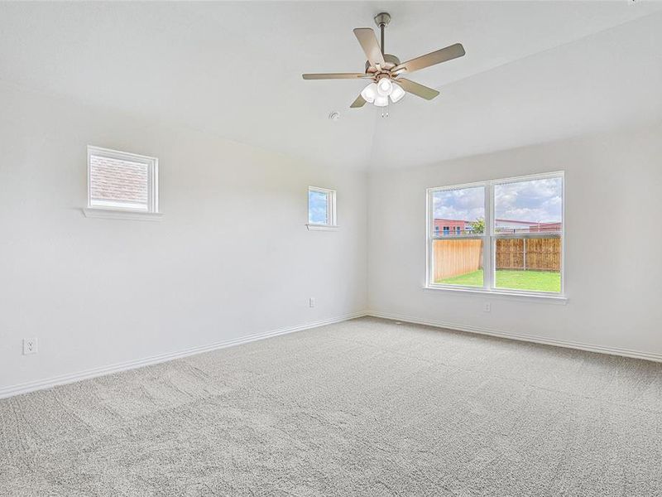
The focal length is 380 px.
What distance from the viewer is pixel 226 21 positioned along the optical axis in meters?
3.14

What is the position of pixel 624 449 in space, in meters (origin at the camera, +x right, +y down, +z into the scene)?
(1.69, 1.15, 2.13)

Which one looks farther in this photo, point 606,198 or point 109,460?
point 606,198

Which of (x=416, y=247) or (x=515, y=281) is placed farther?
(x=416, y=247)

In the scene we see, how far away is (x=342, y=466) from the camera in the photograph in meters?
2.03

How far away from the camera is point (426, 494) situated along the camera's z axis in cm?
179

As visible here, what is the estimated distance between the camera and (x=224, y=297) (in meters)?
4.52

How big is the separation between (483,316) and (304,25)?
4014mm

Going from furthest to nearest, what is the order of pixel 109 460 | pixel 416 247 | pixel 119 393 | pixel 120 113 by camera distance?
pixel 416 247, pixel 120 113, pixel 119 393, pixel 109 460

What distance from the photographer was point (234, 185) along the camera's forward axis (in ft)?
15.1

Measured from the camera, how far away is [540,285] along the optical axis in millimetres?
4628

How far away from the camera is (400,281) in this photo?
597cm

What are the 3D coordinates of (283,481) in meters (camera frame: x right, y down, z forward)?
(-0.24, 1.16, 1.92)

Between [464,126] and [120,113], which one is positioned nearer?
[120,113]

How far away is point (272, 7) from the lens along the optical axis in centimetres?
297

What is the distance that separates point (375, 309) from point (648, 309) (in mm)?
3585

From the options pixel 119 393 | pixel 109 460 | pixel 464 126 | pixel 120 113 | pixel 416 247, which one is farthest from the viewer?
pixel 416 247

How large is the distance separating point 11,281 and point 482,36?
4.34 m

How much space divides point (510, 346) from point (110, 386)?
4076mm

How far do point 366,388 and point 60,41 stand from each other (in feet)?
11.6

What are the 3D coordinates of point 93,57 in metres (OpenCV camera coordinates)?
(-1.87, -1.51, 3.10)

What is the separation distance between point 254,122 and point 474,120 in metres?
2.59

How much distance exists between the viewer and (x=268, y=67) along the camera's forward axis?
375 centimetres
